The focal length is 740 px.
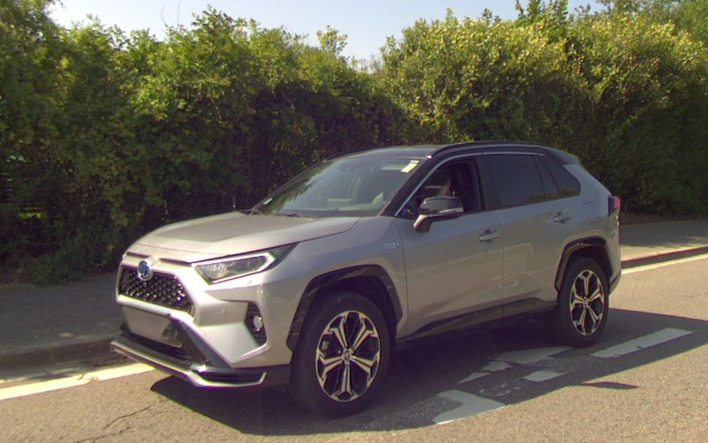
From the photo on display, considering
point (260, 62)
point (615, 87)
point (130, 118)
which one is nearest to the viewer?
point (130, 118)

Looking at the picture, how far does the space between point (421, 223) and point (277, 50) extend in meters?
6.62

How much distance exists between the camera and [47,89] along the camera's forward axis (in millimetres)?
8955

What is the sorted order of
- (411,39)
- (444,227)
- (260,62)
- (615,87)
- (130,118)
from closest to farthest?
(444,227) → (130,118) → (260,62) → (411,39) → (615,87)

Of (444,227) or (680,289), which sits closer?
(444,227)

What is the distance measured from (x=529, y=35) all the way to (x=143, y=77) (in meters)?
8.29

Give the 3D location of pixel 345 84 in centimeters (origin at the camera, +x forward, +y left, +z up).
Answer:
(1167, 15, 212)

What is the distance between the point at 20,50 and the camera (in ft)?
27.0

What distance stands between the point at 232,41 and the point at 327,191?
411 centimetres

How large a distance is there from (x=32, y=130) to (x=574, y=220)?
582cm

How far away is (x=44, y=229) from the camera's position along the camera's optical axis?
8.66m

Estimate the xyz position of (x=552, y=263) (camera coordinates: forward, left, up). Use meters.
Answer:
(6.02, -1.57, -0.31)

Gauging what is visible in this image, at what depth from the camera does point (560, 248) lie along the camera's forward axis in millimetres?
6011

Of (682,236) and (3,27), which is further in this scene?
(682,236)

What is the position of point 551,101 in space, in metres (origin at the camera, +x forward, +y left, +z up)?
(14.75, -3.91, 2.31)

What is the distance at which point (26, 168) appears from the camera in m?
8.21

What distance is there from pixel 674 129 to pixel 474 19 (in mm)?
6182

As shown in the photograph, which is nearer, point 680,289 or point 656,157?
point 680,289

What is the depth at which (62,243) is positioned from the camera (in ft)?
27.0

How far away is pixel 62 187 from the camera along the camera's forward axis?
28.1ft

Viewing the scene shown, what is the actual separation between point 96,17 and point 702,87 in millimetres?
13872

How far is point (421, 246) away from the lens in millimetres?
4896

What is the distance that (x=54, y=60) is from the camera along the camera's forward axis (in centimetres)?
875
